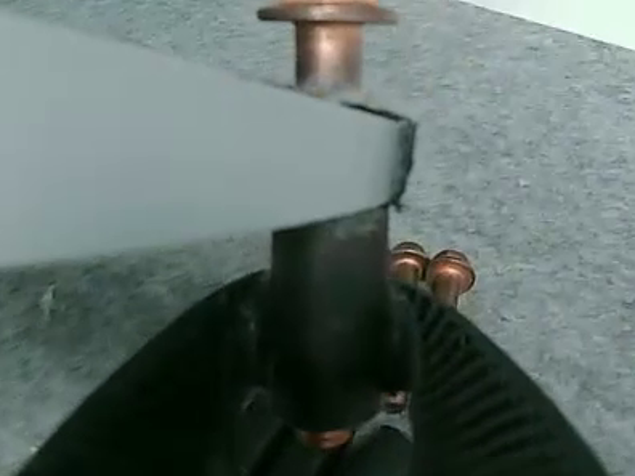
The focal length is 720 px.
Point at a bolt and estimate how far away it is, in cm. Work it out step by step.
Location: (451, 276)
Endpoints: (432, 258), (466, 292)
Size in pixels = √((466 − 432)² + (292 − 258)²) = 48 px
Actual size ≈ 1.9 cm
Depth = focal length × actual size ÷ size in pixels = 720 × 1.9 ÷ 48 = 28.5 cm
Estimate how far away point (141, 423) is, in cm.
8.6
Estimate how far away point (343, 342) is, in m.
0.112
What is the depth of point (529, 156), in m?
0.396
